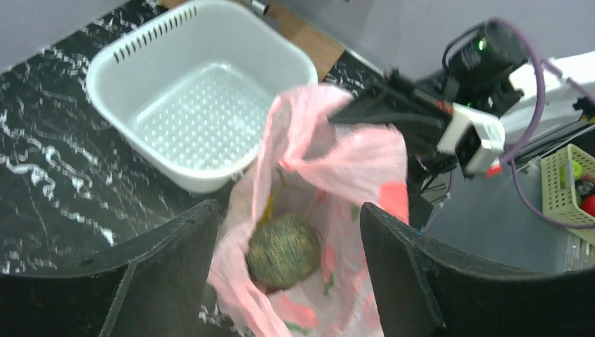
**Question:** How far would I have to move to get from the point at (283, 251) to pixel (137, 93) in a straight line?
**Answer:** 39.7 cm

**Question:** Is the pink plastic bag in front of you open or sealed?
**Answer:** Open

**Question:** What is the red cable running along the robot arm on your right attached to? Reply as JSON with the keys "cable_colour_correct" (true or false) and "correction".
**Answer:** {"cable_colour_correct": false, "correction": "The cable by the robot arm is purple, not red."}

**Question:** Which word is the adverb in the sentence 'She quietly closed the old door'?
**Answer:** Quietly

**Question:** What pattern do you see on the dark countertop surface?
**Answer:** Light marble-like veins

